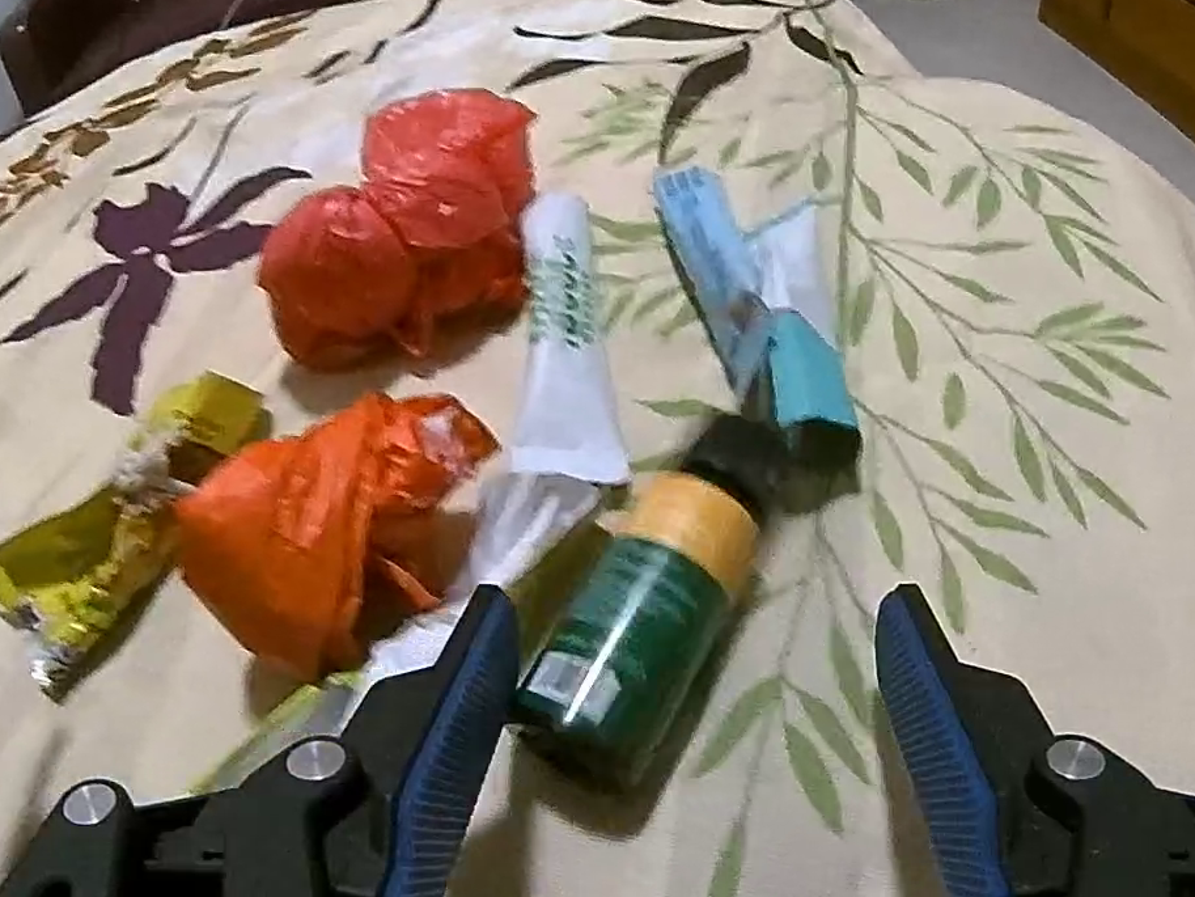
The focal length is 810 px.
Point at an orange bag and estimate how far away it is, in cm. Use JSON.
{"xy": [280, 537], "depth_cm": 11.4}
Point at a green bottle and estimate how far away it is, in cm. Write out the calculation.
Location: (651, 608)
Opposite edges: (600, 557), (723, 629)
Apparent span = √((723 - 600)² + (629 - 557)²) = 143 px
True span ≈ 2.3 cm
Depth = focal length × true span / apparent span = 810 × 2.3 / 143 = 13.0 cm
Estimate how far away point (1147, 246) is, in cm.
20.8
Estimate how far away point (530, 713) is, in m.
0.109
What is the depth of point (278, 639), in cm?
11.5
